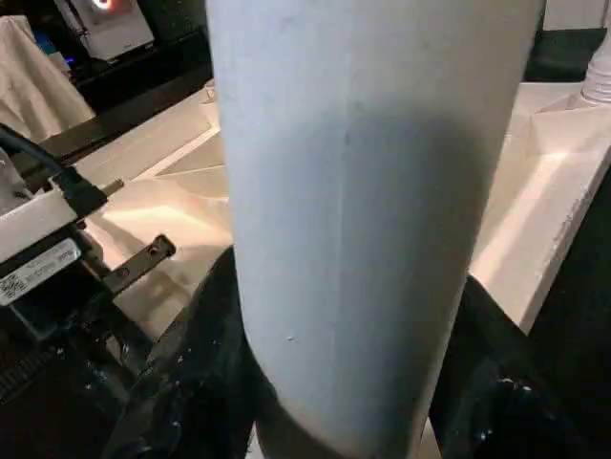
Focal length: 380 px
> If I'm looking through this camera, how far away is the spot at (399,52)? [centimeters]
3.8 cm
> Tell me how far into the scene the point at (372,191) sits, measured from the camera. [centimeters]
4.6 cm
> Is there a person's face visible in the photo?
No, no face is visible.
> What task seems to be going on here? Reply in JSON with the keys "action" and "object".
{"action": "grasping or holding", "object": "large pale cylinder"}
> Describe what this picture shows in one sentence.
A large pale cylinder fills the middle of the view between two shiny black gripper fingers, with a white tray-like structure behind it and a black device bearing a printed label at the left.
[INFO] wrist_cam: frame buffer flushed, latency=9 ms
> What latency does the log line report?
9 ms
